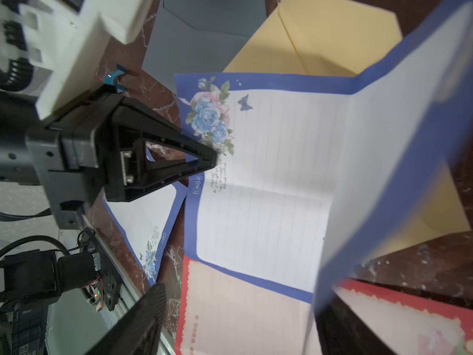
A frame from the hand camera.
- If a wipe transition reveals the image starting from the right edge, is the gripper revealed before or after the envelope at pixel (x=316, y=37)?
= after
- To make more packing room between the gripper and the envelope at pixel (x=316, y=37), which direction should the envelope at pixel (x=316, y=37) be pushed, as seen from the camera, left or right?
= right
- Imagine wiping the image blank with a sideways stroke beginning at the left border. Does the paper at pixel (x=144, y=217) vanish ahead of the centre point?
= yes
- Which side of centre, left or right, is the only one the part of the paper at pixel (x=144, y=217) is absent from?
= right
